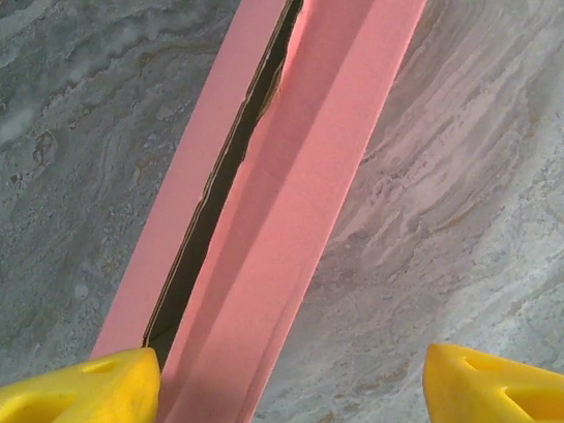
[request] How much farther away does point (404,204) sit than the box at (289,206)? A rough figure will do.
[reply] about 13 cm
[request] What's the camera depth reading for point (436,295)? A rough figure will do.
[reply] about 22 cm
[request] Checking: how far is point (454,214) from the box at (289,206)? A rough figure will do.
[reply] about 15 cm
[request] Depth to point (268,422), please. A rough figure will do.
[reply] about 24 cm
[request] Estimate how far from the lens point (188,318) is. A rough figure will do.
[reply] about 9 cm
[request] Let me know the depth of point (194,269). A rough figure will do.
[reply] about 9 cm
